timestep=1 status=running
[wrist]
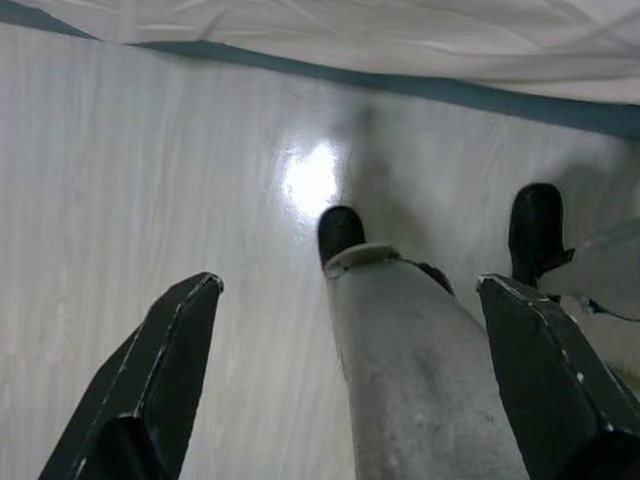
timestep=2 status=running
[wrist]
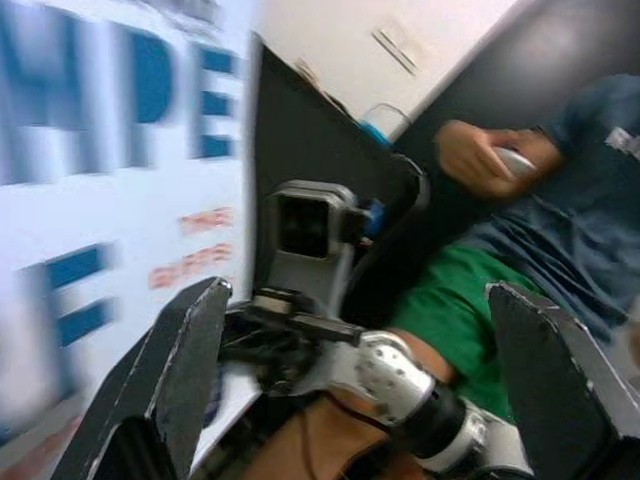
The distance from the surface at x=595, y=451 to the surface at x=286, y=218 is 8.8 inches.
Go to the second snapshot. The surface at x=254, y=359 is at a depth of 8.7 inches.
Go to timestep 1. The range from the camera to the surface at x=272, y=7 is 12.6 inches.
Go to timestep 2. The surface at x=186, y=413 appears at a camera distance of 3.2 inches.
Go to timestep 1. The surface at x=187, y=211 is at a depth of 25.4 inches.
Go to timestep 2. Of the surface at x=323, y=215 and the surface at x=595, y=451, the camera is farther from the surface at x=323, y=215.
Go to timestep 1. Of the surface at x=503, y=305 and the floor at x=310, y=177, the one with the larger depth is the floor at x=310, y=177.
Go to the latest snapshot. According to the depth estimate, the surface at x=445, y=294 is 30.6 inches from the camera.
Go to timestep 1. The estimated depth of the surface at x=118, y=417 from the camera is 2.6 inches.
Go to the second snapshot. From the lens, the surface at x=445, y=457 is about 12.3 inches away.
